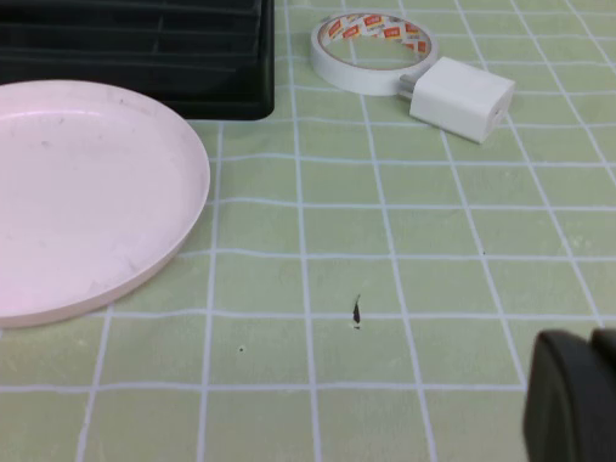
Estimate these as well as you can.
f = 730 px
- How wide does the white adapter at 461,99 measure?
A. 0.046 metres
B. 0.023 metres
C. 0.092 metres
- A
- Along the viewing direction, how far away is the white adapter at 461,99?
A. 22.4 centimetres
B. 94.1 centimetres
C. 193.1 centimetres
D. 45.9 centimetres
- D
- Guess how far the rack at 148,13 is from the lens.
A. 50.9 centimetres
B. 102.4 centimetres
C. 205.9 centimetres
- A
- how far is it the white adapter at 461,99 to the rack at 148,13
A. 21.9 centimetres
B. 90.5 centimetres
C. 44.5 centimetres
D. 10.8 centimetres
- A
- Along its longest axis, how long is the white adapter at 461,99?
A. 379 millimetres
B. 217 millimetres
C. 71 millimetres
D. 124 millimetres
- C
